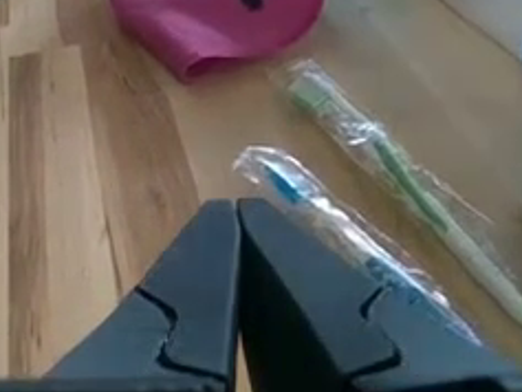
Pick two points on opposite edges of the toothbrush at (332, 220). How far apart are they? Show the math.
True span ≈ 12.6 cm
Edges: (247, 150), (478, 340)
Span in pixels = √((478 − 247)² + (340 − 150)²) = 299 px
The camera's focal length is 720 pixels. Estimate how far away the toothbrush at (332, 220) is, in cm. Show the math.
Depth = focal length × true span / span in pixels = 720 × 12.6 / 299 = 30.3 cm
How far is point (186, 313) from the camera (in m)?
0.07
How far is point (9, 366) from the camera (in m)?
0.27
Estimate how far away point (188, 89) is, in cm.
39.7
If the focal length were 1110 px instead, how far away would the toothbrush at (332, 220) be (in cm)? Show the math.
Depth = focal length × true span / span in pixels = 1110 × 12.6 / 299 = 46.8 cm
